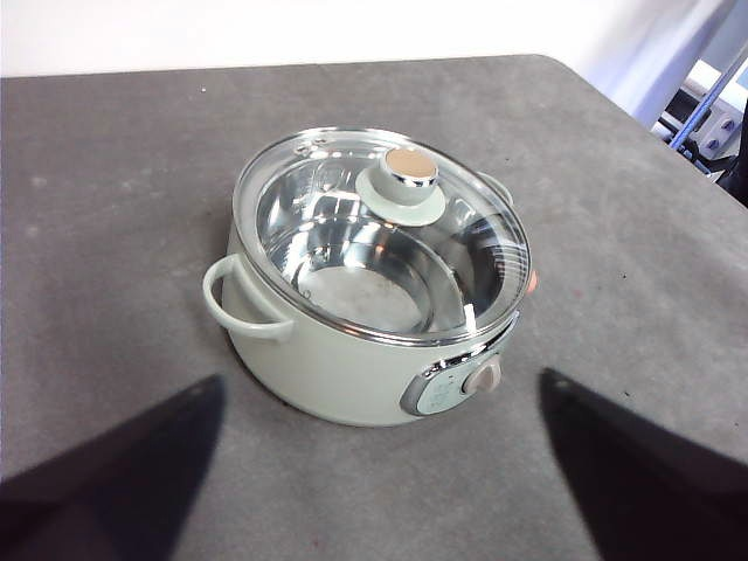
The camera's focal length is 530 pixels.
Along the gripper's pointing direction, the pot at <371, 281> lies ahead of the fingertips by 15.3 inches.
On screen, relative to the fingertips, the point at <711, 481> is lower.
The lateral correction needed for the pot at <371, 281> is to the left.
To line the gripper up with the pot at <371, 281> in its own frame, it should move 0.5 inches to the left and 4.6 inches down.
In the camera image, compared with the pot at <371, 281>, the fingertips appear lower.
